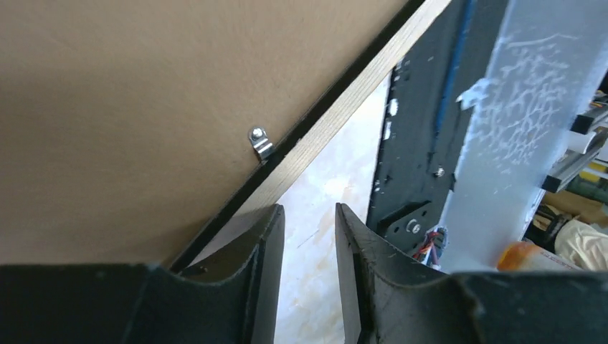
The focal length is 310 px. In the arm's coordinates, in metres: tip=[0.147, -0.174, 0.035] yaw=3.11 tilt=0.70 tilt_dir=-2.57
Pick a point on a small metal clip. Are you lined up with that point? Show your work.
Small metal clip: pixel (260, 142)
Going straight down, the gripper lands at: (283, 190)
Offset right in the picture ≈ -0.013 m
Offset up in the picture ≈ 0.033 m
Picture right, in the arm's axes = (cos(yaw), sin(yaw)) = (cos(3.11), sin(3.11)) = (-1.000, 0.032)
Picture up, in the arm's axes = (-sin(yaw), cos(yaw)) = (-0.032, -1.000)
Move = offset right × picture right + offset up × picture up = -0.013 × (-1.000, 0.032) + 0.033 × (-0.032, -1.000) = (0.012, -0.033) m
New position = tip + move = (0.147, -0.174) + (0.012, -0.033) = (0.159, -0.207) m
Distance to move = √(0.012² + (-0.033)²) = 0.035 m
Lined up (within 0.02 m)? 0.035 ≥ 0.02, so no
